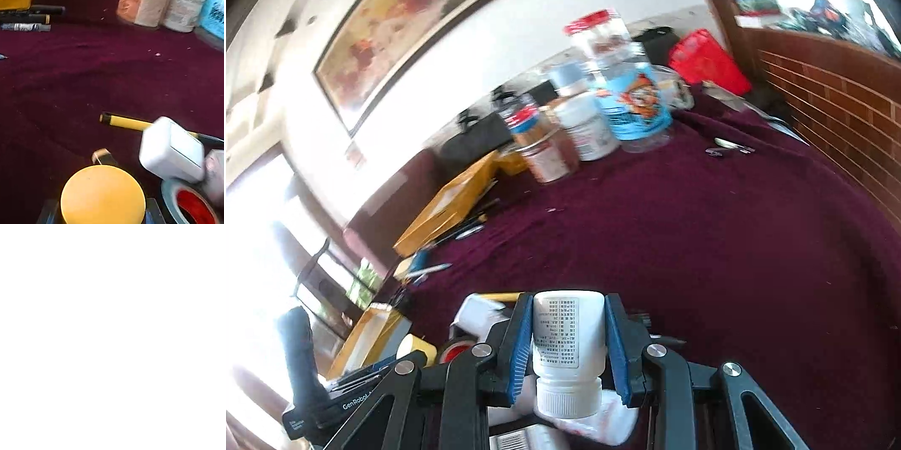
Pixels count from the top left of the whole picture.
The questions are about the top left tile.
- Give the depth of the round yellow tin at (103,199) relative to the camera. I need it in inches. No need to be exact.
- 4 inches.
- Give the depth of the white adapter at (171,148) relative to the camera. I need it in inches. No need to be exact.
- 6 inches.
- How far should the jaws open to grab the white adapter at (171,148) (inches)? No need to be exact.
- 2 inches.
